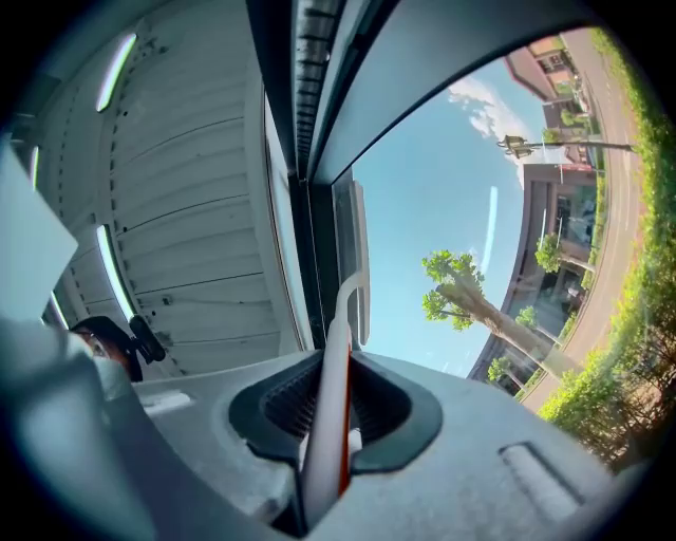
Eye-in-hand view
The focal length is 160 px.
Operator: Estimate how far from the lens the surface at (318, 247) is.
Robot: 39.0 centimeters
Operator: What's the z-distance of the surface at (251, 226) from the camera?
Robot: 123.8 centimeters
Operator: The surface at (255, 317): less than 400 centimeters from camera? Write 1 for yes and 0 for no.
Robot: 1
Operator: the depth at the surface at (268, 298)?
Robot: 147.3 centimeters
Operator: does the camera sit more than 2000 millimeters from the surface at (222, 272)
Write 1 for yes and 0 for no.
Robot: 0
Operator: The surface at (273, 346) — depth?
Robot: 166.3 centimeters
